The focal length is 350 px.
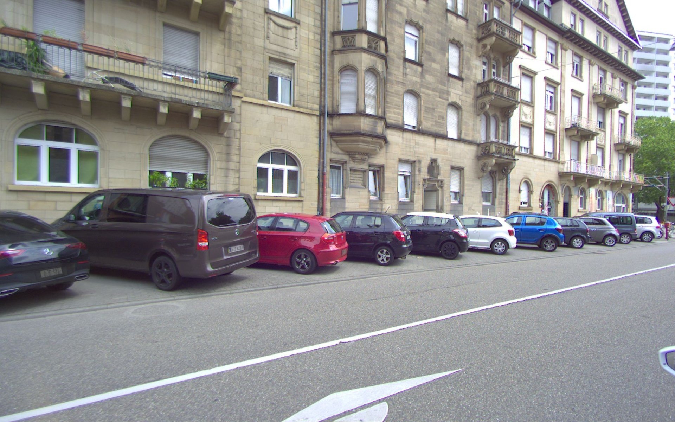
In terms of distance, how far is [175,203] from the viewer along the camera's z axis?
6.40 m

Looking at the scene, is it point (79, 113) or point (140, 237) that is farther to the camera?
point (79, 113)

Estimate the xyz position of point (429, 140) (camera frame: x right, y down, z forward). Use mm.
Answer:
(5039, -4006, 19624)

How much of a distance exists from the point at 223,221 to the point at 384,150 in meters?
12.4

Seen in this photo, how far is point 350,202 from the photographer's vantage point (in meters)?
16.7

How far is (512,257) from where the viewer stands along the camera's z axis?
41.1ft

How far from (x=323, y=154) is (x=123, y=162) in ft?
25.4

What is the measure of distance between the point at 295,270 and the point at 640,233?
960 inches

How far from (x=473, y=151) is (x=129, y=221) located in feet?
65.9

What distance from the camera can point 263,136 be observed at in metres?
14.2

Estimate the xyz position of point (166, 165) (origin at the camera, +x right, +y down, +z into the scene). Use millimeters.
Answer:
(-6041, -1621, 12043)

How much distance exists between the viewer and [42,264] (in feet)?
17.4

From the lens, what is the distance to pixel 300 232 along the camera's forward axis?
8.56 m

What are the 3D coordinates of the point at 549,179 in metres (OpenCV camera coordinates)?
(16.53, -2.61, 27.34)

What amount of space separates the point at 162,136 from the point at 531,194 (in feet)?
81.8

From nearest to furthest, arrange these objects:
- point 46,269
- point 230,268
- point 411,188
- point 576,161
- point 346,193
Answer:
point 46,269, point 230,268, point 346,193, point 411,188, point 576,161

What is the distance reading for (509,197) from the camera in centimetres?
2437

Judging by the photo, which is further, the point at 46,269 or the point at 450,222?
the point at 450,222

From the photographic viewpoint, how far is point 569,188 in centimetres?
2931

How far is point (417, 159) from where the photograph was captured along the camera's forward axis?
19.1m

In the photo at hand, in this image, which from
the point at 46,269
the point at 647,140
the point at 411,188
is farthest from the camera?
the point at 647,140

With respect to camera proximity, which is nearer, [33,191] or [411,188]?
[33,191]

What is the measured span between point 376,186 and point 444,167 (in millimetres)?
5035
